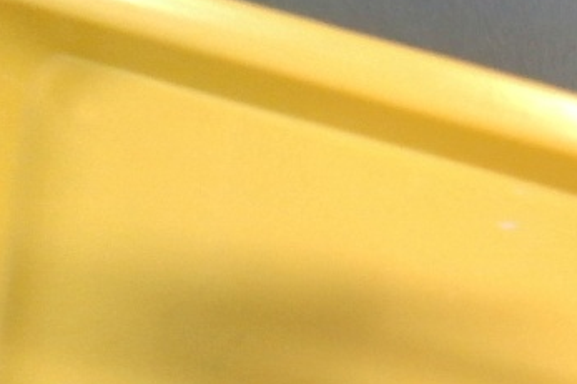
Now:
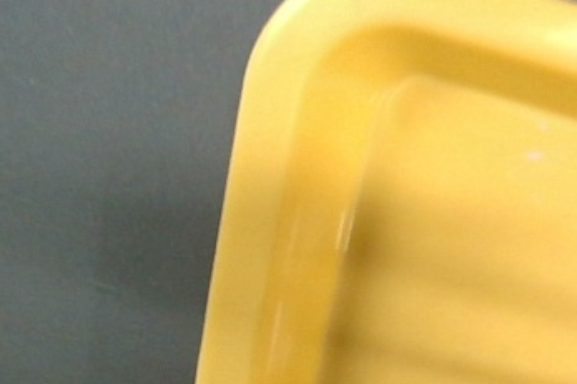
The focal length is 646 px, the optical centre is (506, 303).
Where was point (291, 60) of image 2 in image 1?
out of view
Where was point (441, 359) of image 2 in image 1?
[113, 325]
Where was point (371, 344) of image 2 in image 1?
[45, 312]
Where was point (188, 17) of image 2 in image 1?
out of view
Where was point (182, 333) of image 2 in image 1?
out of view
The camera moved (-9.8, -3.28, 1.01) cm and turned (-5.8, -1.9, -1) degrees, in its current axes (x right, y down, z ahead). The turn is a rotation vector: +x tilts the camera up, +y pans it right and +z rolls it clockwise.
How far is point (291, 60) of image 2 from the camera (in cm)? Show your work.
Match in image 1: out of view, so can't triangulate
Depth: about 14.7 cm
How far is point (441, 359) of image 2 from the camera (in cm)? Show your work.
Match in image 1: (113, 325)
Lens distortion: small
Without the rotation = (113, 325) rotated by (5.8, 1.9, 1) degrees = (141, 253)
Disparity in x = 141 - 441 = -300 px
Pixels from centre = 141 - 506 = -365 px
Depth = (focal length * move right - pixels from centre * move ahead) / disparity = (646 * (-9.8) - (-365) * 1.01) / (-300) = (-6330.8 - (-368.65)) / (-300) = -5962.15 / (-300) = 19.9 cm
